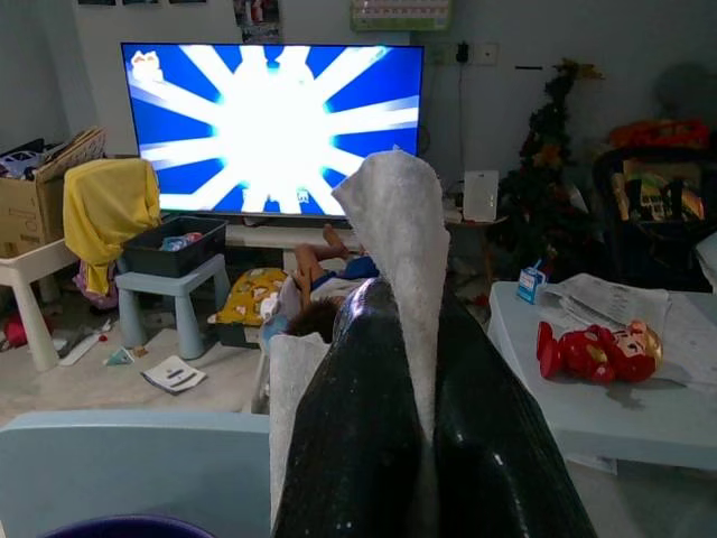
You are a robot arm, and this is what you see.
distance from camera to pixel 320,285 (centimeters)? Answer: About 148.1 cm
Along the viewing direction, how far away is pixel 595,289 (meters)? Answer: About 1.032 m
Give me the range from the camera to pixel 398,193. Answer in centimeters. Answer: About 8.0 cm
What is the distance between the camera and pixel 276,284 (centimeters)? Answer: About 167.6 cm
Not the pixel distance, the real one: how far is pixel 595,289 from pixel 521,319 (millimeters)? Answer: About 224 mm
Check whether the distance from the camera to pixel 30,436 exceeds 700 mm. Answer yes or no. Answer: No
